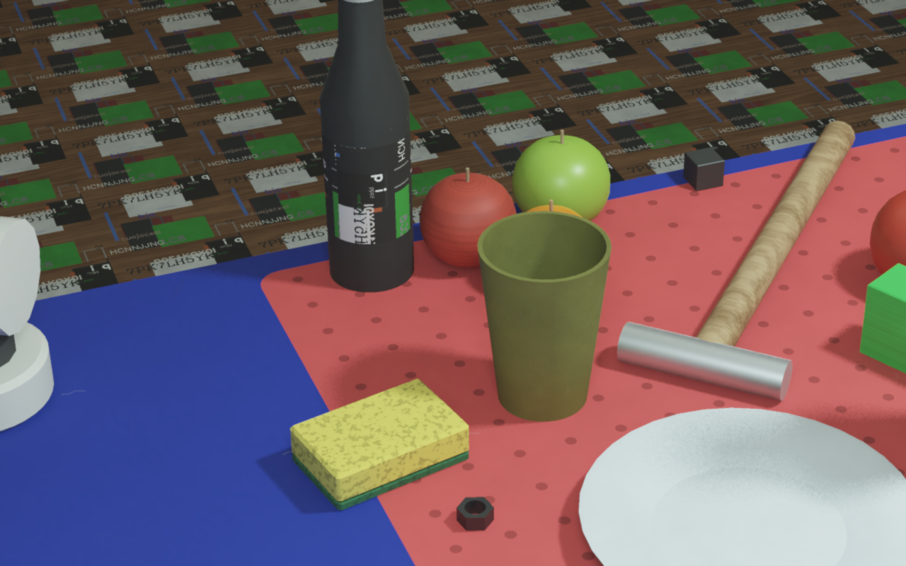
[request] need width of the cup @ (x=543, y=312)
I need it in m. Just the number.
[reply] 0.07
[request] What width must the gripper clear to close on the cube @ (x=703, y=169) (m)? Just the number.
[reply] 0.03
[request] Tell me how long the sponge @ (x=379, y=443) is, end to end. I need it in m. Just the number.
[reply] 0.10
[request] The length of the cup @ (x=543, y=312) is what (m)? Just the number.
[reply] 0.13
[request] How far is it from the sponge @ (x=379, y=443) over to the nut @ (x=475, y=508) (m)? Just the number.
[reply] 0.07
